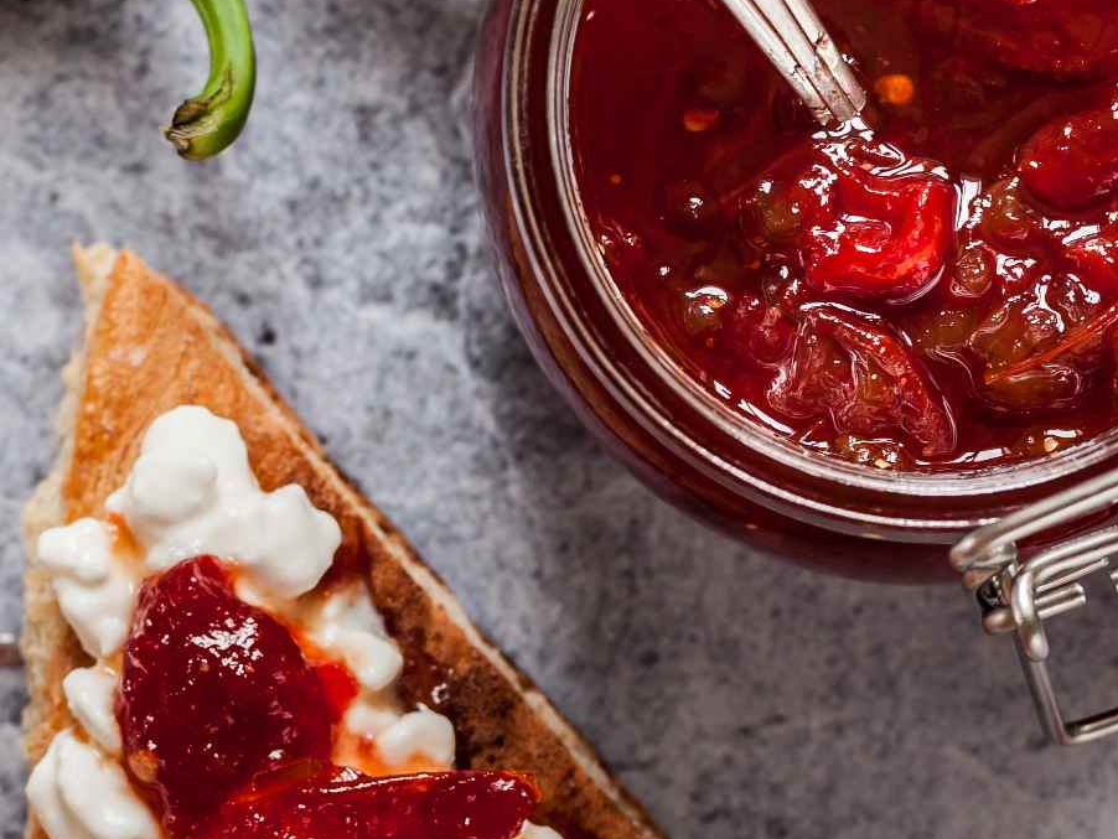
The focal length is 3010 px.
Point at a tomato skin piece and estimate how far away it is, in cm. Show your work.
Location: (383, 823)
Edges: (215, 829), (526, 819)
Apparent size = √((526 − 215)² + (829 − 819)²) = 311 px
Physical size ≈ 2.8 cm
Depth = focal length × physical size ÷ apparent size = 3010 × 2.8 ÷ 311 = 27.1 cm
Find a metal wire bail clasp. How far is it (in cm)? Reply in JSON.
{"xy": [1114, 557], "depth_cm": 26.0}
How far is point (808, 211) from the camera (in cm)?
25.1
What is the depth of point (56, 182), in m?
0.30
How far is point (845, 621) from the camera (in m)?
0.30
